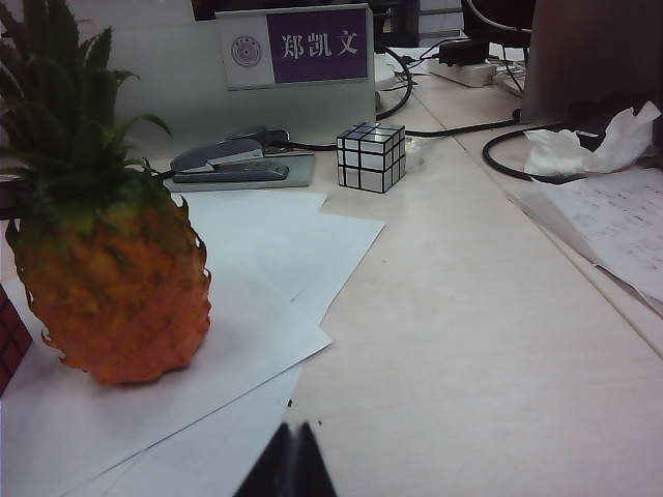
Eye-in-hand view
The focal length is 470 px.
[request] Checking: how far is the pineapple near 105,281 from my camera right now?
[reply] 9.7 inches
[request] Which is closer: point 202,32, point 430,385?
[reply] point 430,385
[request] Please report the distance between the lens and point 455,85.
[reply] 34.2 inches
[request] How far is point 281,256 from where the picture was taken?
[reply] 16.3 inches
